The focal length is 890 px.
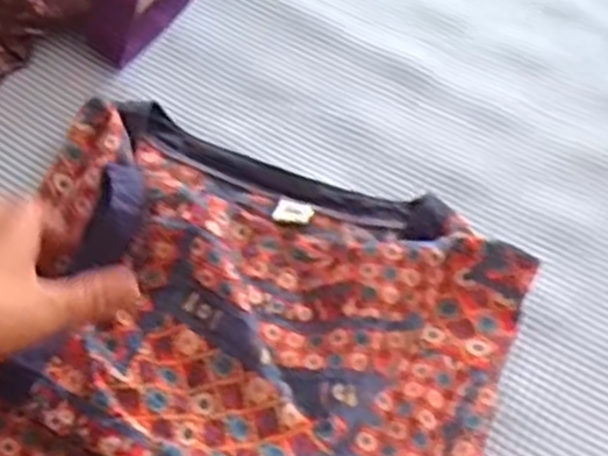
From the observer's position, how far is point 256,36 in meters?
0.64

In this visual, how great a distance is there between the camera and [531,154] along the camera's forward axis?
0.64 meters

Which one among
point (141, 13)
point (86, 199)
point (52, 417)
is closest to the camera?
point (52, 417)

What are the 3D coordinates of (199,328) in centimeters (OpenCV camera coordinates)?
(-5.7, 5.4, 48.7)

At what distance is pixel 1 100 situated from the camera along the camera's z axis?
1.833 feet

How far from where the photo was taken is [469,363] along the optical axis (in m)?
0.52

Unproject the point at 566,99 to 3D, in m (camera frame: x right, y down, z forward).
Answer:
(0.175, -0.090, 0.677)

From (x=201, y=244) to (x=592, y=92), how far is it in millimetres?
333

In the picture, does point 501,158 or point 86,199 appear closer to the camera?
point 86,199

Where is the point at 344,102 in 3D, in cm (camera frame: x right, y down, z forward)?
(2.5, -8.5, 62.6)

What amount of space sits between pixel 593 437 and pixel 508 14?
32.7cm

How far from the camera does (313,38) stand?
65.2cm

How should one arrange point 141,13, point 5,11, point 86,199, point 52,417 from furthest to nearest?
point 141,13
point 5,11
point 86,199
point 52,417

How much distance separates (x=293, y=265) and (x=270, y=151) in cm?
8.4

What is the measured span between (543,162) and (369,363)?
212mm

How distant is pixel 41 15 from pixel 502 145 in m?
0.32

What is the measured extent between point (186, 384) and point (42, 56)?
0.25m

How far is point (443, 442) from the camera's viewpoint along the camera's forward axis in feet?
1.61

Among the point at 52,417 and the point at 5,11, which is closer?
the point at 52,417

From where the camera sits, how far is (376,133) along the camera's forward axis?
0.62 metres

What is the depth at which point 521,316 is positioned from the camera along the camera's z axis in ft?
1.83

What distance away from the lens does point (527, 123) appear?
655 millimetres

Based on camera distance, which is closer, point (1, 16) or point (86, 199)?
point (86, 199)
